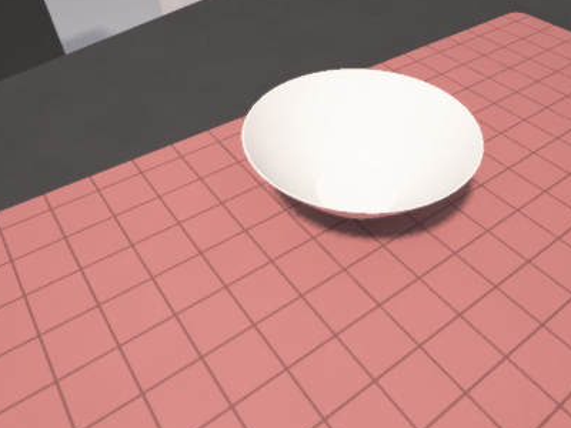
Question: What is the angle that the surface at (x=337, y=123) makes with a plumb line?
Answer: 42°.

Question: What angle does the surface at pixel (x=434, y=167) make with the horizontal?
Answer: 48°.

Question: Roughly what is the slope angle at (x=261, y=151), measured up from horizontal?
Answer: 50°.

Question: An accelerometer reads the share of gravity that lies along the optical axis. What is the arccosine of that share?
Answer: 44°.

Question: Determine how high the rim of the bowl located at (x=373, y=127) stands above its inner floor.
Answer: 2.0 inches.

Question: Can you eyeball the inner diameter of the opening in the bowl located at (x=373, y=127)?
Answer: 5.8 inches.

